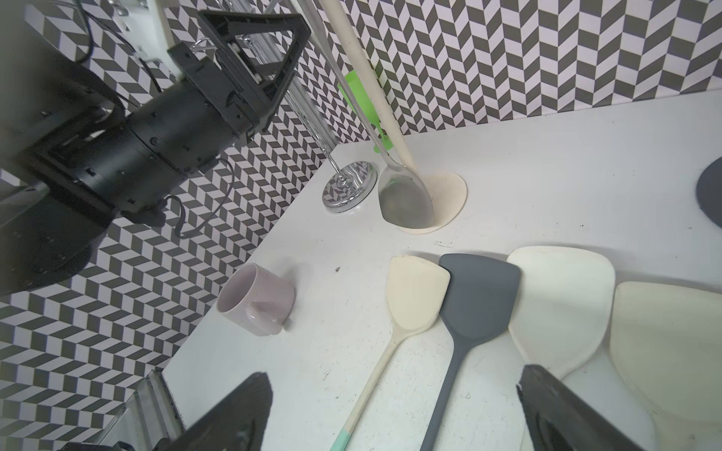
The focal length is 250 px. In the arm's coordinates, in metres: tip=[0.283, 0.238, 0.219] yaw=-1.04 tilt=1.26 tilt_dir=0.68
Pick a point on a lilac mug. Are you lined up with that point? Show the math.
Lilac mug: at (255, 299)
Spot straight below the gripper: (476, 447)
Offset right in the image ≈ -0.288 m
Offset up in the image ≈ 0.179 m
Image right, in the arm's axes = (cos(yaw), sin(yaw)) = (cos(-1.04), sin(-1.04)) = (0.506, -0.862)
Image up, in the arm's axes = (-sin(yaw), cos(yaw)) = (0.862, 0.506)
Move = offset right * image right + offset up * image up = -0.288 * (0.506, -0.862) + 0.179 * (0.862, 0.506) = (0.009, 0.339) m
Target = tip + move = (0.283, 0.238) + (0.009, 0.339) = (0.292, 0.577) m
Length of the move = sqrt(0.009^2 + 0.339^2) = 0.339 m
Lined up (within 0.02 m)? 0.339 >= 0.02, so no
